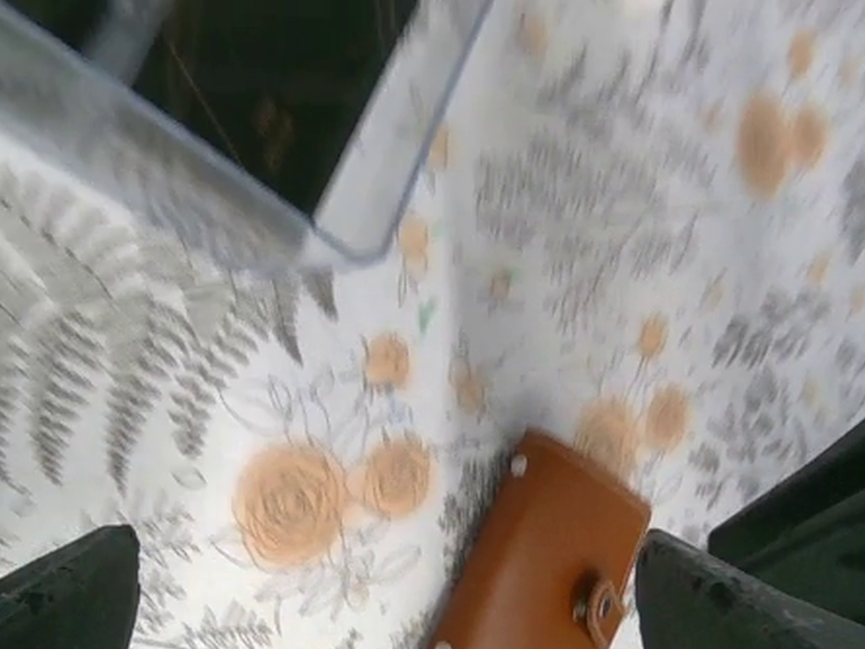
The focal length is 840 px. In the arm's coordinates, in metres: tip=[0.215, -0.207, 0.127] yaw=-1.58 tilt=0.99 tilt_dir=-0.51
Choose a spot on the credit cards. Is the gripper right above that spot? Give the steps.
Credit cards: at (273, 65)
Spot straight below the gripper: (155, 492)
Offset right in the image ≈ 0.035 m
Offset up in the image ≈ 0.126 m
Image right, in the arm's axes = (cos(yaw), sin(yaw)) = (cos(-1.58), sin(-1.58)) = (-0.009, -1.000)
Image up, in the arm's axes = (-sin(yaw), cos(yaw)) = (1.000, -0.009)
Move = offset right · image right + offset up · image up = 0.035 · (-0.009, -1.000) + 0.126 · (1.000, -0.009) = (0.126, -0.036) m
New position = tip + move = (0.215, -0.207) + (0.126, -0.036) = (0.341, -0.243) m
Length of the move = √(0.126² + (-0.036)²) = 0.131 m
Lined up (within 0.02 m)? 0.131 ≥ 0.02, so no
